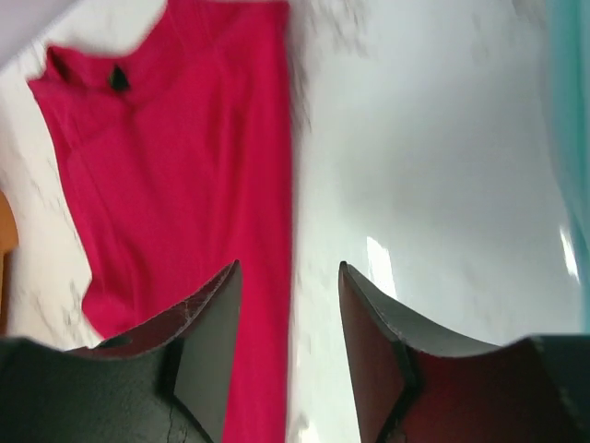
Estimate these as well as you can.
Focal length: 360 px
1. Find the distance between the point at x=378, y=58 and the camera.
About 16.5 cm from the camera.
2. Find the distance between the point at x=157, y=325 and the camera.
About 8.5 cm from the camera.
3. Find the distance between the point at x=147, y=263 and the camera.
About 28.3 cm from the camera.
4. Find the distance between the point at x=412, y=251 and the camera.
About 17.7 cm from the camera.
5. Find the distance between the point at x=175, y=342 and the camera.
About 7.3 cm from the camera.
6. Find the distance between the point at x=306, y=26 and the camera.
About 18.0 cm from the camera.
